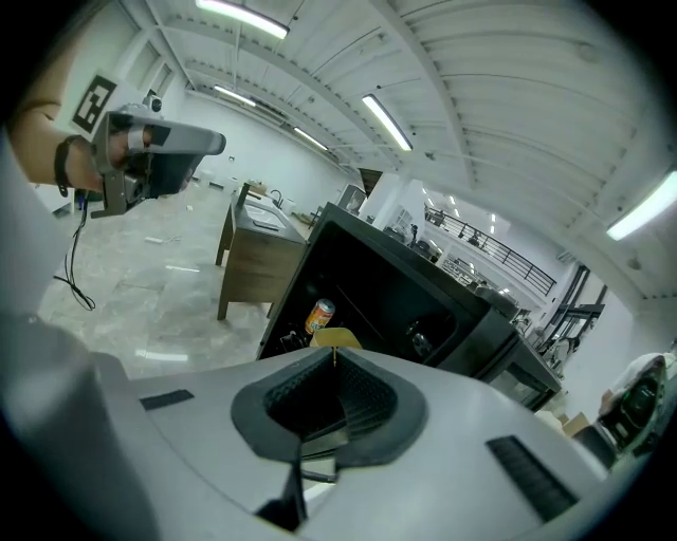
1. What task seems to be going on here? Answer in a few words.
Reaching into a dark cabinet with a gripper
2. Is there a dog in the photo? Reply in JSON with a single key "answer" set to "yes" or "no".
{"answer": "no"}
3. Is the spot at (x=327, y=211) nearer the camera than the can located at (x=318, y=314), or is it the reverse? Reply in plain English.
The spot at (x=327, y=211) is nearer.
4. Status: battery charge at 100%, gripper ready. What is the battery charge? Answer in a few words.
100%
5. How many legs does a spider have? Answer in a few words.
Eight legs
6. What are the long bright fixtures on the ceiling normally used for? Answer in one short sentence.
They are used to light up the room.
